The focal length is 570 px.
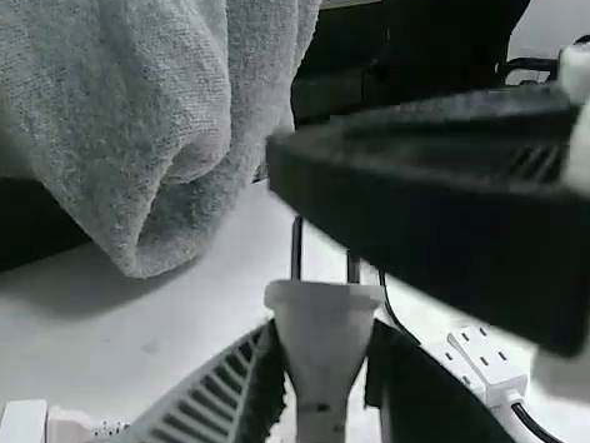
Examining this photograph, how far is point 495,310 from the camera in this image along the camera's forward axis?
0.07 meters

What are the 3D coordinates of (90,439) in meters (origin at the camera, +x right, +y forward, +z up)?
(-0.100, 0.283, -0.107)

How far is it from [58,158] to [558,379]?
338 mm

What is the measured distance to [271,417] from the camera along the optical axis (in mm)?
114

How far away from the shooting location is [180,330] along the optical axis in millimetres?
348

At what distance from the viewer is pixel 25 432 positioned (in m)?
0.26

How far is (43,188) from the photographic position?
0.43 metres

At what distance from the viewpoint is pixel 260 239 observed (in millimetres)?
422

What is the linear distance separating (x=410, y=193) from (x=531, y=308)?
2.1 centimetres

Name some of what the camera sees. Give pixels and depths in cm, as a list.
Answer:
- white two-prong plug (320, 307): 11.6 cm

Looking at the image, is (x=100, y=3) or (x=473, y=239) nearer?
(x=473, y=239)

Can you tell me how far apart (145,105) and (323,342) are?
0.26m

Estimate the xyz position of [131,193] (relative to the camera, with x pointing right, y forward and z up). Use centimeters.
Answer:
(-10.0, 35.4, 1.7)

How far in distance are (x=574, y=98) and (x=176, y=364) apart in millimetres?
275

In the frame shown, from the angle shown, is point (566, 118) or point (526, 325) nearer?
point (526, 325)

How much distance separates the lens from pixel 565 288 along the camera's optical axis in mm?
67

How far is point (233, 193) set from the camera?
1.426 ft

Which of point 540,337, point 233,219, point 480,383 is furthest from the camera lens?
point 233,219
